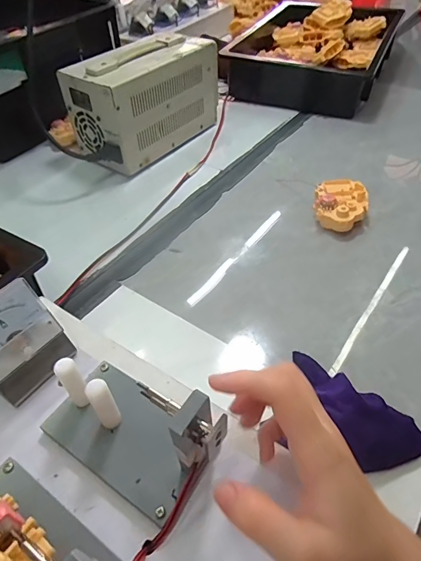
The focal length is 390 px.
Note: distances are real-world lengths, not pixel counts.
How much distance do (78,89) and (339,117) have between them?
19.84 inches

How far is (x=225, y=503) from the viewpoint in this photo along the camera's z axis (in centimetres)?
20.5

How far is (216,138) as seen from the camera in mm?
745

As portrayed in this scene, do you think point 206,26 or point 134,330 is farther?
point 206,26

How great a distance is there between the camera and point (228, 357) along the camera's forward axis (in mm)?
414

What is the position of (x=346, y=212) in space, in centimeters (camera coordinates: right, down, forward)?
(18.6, -9.3, 53.0)

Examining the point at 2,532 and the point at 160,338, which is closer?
the point at 2,532

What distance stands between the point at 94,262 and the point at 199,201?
19.2 centimetres

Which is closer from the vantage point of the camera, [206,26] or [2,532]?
[2,532]

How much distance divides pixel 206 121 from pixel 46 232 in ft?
1.27

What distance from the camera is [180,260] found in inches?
20.71

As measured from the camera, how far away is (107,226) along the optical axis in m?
0.60

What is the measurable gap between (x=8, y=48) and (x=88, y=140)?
0.557ft

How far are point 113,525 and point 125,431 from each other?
0.196ft

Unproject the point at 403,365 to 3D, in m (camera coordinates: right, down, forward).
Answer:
(0.203, 0.089, 0.406)

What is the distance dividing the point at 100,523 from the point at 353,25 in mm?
1130

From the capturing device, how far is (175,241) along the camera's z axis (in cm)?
55.1

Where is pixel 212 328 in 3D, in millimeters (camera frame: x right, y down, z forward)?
(2, 55, 446)

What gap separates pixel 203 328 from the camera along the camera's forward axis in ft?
1.47

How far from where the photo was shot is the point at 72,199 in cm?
64.3

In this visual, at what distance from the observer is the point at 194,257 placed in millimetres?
528

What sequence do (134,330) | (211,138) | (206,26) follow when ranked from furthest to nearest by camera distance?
(206,26) → (211,138) → (134,330)

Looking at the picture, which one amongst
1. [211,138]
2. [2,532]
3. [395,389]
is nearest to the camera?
[2,532]
